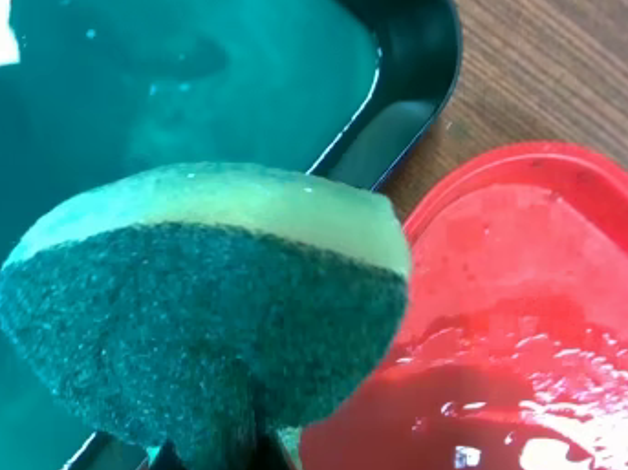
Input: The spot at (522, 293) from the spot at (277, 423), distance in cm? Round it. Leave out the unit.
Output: 16
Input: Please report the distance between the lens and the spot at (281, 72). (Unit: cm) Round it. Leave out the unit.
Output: 19
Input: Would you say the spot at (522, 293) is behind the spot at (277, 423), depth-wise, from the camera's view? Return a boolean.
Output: true
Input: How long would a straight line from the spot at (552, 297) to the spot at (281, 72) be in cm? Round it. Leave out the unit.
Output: 13
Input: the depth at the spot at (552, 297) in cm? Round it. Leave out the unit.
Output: 23
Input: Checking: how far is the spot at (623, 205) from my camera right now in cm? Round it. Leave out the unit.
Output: 21
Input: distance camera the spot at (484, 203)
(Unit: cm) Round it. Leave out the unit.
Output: 21
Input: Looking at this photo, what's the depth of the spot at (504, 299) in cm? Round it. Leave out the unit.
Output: 22
